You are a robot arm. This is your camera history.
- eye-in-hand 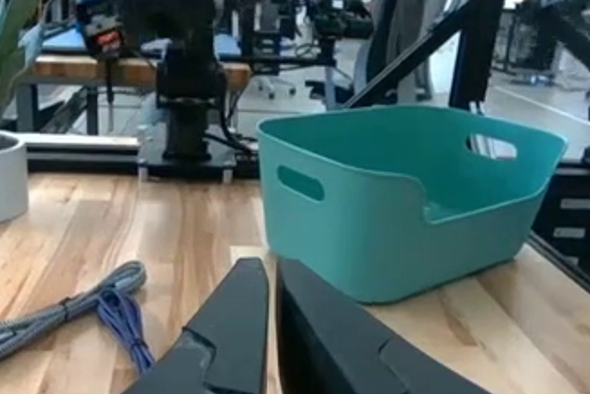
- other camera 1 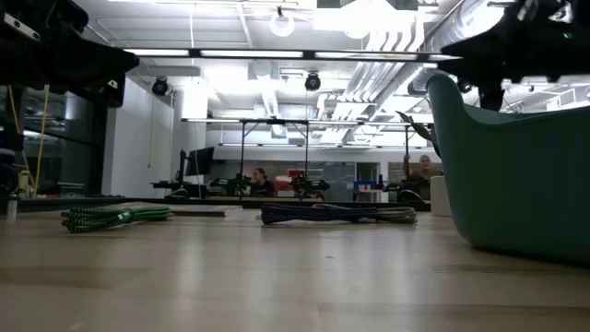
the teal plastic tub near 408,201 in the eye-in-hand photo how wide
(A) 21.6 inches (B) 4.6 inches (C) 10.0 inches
(C) 10.0 inches

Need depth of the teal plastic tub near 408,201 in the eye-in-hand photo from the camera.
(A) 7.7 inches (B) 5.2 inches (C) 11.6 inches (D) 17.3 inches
(D) 17.3 inches

